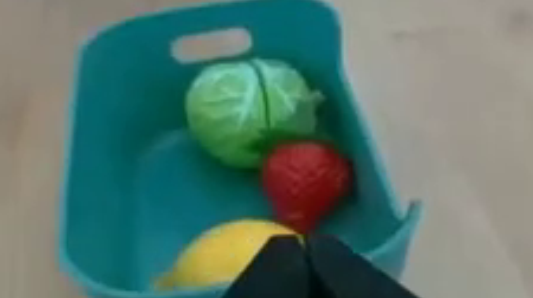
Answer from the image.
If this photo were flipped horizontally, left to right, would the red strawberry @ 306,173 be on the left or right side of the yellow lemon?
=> left
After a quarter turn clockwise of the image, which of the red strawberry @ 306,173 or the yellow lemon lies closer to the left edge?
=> the yellow lemon
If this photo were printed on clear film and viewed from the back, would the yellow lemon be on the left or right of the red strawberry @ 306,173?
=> right
